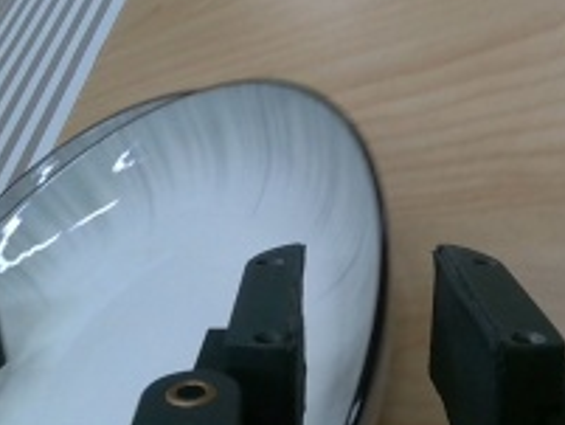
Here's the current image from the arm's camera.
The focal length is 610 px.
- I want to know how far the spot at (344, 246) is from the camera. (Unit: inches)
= 6.1
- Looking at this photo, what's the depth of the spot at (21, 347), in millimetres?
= 212
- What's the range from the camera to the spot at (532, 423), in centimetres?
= 7.1
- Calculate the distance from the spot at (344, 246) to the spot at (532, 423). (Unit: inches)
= 3.5
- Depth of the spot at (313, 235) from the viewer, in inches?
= 6.7
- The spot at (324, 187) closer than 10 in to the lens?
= Yes
